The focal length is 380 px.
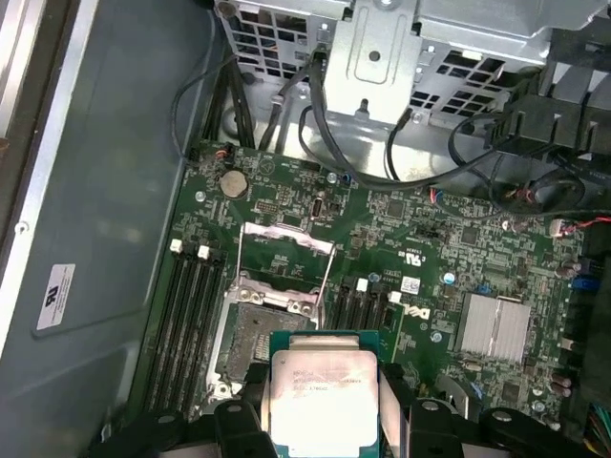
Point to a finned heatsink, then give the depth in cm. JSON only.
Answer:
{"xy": [495, 323], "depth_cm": 26.7}

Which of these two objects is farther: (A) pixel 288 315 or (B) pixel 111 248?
(A) pixel 288 315

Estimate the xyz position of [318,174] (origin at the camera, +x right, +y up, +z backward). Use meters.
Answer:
(0.012, 0.045, -0.287)

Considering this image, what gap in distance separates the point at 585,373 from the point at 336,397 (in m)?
0.204

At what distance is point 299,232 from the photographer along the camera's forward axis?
11.16 inches

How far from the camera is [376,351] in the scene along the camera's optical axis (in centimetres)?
15.7

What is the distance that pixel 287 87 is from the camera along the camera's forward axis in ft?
0.973

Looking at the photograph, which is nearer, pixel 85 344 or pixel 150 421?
pixel 150 421

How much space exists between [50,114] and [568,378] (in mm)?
344

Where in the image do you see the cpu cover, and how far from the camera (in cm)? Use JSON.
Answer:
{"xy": [283, 233], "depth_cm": 28.4}

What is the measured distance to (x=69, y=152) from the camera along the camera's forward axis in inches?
5.89

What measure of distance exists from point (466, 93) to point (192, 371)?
276 millimetres

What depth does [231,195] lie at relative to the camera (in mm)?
281

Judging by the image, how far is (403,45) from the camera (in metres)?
0.208

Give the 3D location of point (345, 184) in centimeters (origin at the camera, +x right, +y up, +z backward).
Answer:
(3.1, 3.6, -28.4)

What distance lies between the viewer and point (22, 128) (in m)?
0.139

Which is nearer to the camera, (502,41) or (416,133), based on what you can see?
(502,41)

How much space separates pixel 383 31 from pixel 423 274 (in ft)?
0.544

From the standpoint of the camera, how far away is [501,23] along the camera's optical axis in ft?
0.684
